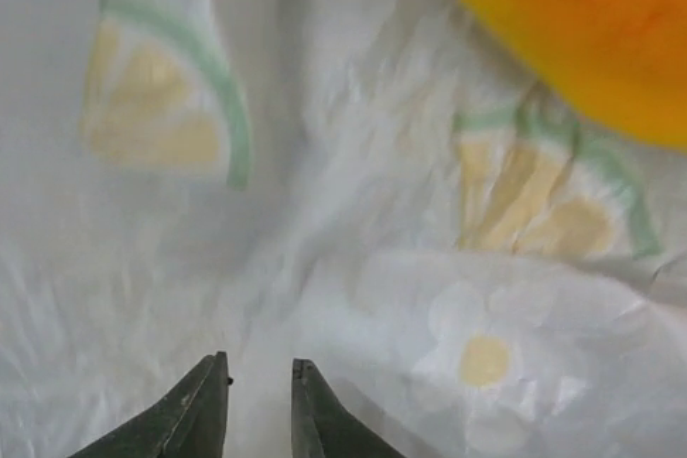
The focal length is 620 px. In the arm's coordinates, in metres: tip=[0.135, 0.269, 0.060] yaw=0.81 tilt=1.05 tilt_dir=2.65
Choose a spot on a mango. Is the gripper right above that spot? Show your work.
Mango: at (646, 43)
Spot straight below the gripper: (326, 370)
Gap right in the picture ≈ 0.091 m
Gap up in the picture ≈ 0.081 m
Picture right, in the arm's axes = (cos(yaw), sin(yaw)) = (cos(0.81), sin(0.81)) = (0.689, 0.724)
Picture up, in the arm's axes = (-sin(yaw), cos(yaw)) = (-0.724, 0.689)
Move = gap right × picture right + gap up × picture up = 0.091 × (0.689, 0.724) + 0.081 × (-0.724, 0.689) = (0.004, 0.122) m
New position = tip + move = (0.135, 0.269) + (0.004, 0.122) = (0.139, 0.391) m
Length of the move = √(0.004² + 0.122²) = 0.122 m
Lined up (within 0.02 m)? 0.122 ≥ 0.02, so no
